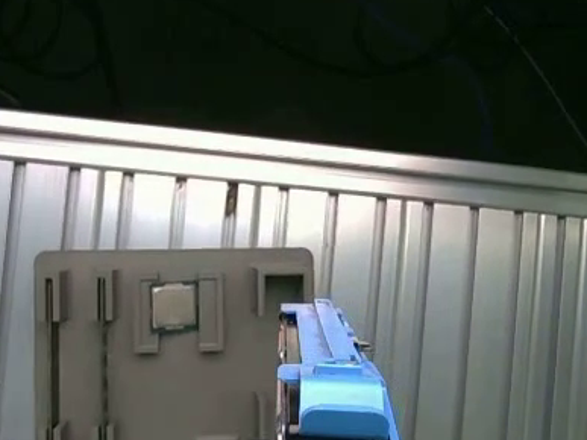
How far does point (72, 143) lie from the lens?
45.2cm

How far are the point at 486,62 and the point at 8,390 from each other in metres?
1.24

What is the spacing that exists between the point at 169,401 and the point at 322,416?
13.97 inches

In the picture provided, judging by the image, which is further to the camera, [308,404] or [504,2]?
[504,2]

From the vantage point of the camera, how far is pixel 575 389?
1.638 ft

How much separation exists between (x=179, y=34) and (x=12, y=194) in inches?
36.20

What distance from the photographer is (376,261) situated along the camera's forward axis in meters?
0.48

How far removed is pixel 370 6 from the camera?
4.387ft

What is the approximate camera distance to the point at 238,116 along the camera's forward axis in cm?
129.7

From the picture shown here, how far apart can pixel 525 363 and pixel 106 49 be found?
3.539 feet

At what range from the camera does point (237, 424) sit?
450 mm

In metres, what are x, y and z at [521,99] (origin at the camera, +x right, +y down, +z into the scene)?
(0.525, -0.278, 1.381)

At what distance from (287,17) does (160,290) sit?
100.7 cm

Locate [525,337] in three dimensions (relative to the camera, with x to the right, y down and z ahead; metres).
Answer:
(0.193, 0.098, 0.495)

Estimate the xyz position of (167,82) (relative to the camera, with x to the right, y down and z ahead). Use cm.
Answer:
(-26.7, -29.1, 127.8)

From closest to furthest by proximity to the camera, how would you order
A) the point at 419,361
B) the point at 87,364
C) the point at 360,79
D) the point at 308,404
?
the point at 308,404 < the point at 87,364 < the point at 419,361 < the point at 360,79

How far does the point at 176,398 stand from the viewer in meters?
0.45

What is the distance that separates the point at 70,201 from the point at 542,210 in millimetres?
379

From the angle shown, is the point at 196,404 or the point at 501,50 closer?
the point at 196,404

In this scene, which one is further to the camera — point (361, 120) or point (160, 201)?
point (361, 120)

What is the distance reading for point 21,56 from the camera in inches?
49.03

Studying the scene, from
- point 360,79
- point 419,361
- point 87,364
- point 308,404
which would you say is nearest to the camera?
point 308,404

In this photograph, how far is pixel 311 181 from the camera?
47.6cm
